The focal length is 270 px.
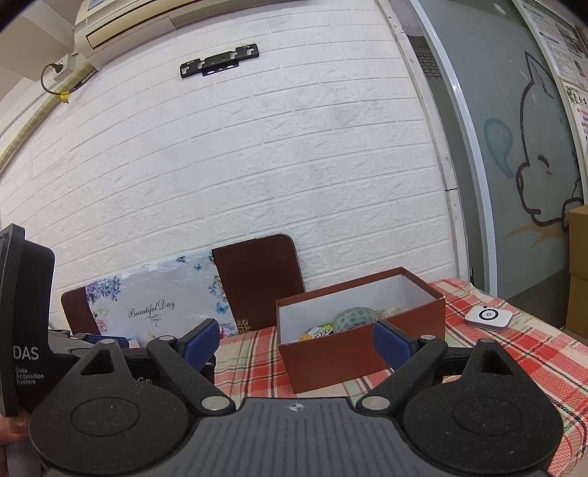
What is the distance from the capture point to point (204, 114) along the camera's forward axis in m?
0.655

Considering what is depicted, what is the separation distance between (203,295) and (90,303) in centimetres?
41.9

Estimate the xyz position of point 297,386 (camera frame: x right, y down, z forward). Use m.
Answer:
(-0.002, 0.215, 0.417)

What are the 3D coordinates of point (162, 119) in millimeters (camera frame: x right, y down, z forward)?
(-397, -399, 646)

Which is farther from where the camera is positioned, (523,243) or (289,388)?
(523,243)

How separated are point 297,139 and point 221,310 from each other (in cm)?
50.7

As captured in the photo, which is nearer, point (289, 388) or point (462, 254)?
point (289, 388)

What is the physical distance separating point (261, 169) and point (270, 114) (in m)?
0.160

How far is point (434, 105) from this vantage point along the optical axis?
666 millimetres

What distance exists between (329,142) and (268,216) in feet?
0.856

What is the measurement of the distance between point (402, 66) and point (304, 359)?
871 mm

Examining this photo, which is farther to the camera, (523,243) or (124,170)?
(523,243)

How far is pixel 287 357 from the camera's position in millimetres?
400

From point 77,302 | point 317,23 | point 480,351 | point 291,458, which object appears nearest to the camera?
point 291,458

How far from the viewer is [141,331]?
2.312 ft

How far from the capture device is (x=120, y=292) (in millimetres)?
687

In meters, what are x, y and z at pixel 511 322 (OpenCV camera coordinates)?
(0.404, 0.125, 0.389)

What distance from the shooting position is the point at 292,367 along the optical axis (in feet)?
1.333

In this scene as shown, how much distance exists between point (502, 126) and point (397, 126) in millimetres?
440

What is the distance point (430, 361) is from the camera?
0.074m

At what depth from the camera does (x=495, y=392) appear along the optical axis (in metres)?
0.050

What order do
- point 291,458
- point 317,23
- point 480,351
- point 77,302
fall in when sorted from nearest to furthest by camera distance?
point 291,458, point 480,351, point 317,23, point 77,302

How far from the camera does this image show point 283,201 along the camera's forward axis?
0.708m
